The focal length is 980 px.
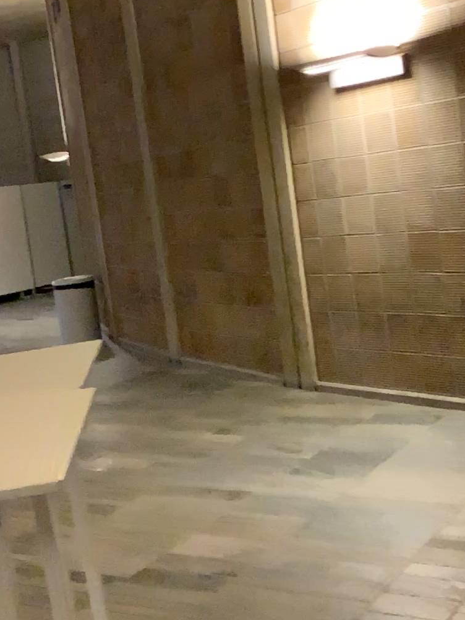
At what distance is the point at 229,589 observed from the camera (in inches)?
147

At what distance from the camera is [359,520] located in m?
4.26

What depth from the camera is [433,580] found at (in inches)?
140

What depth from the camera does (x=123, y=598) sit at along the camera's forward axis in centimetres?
378

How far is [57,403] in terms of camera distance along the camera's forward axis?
166 centimetres

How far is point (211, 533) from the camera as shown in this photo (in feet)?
14.2

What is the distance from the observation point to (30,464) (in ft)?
4.38
